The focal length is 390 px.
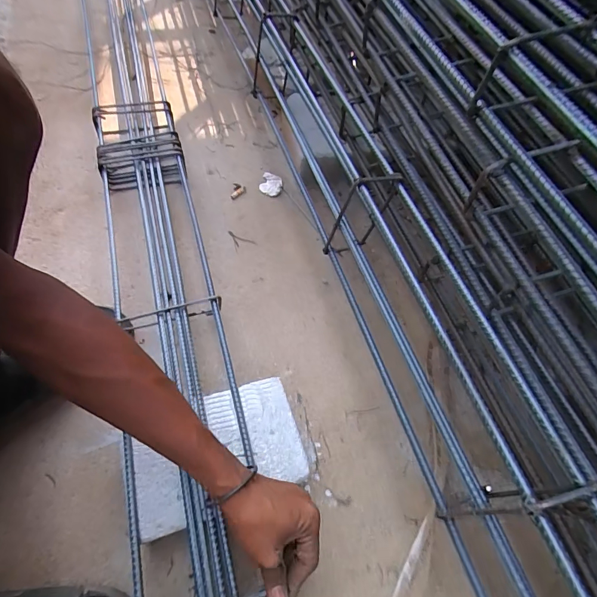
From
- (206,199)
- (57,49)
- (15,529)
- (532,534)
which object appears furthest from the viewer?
(57,49)

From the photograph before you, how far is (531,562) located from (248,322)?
47.8 cm

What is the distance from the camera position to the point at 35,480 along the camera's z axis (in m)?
0.480

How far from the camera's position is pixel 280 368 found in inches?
23.10

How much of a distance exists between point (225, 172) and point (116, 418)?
56.5cm

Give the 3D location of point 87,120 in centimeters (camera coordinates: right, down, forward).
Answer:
(-45.5, -38.5, 80.4)

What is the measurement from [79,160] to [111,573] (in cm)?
70.1

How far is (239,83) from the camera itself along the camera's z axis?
90.7cm

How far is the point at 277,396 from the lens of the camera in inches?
19.41

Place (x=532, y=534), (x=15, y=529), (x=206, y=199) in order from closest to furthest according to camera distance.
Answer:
(x=15, y=529) < (x=532, y=534) < (x=206, y=199)

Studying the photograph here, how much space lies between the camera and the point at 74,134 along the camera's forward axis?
78.9cm

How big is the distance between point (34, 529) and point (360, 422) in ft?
1.399

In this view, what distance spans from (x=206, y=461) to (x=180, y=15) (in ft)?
4.281

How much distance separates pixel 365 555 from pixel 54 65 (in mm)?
1246

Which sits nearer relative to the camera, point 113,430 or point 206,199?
point 113,430

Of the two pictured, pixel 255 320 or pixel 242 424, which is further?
pixel 255 320

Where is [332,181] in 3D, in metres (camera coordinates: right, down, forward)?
(0.065, -0.226, 0.753)

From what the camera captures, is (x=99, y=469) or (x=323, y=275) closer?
(x=99, y=469)

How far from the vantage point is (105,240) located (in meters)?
0.672

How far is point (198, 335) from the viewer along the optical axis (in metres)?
0.597

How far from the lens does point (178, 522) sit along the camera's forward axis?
0.421m

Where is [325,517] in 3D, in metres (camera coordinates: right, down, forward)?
(0.032, 0.273, 0.506)

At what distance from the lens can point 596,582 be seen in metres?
0.376
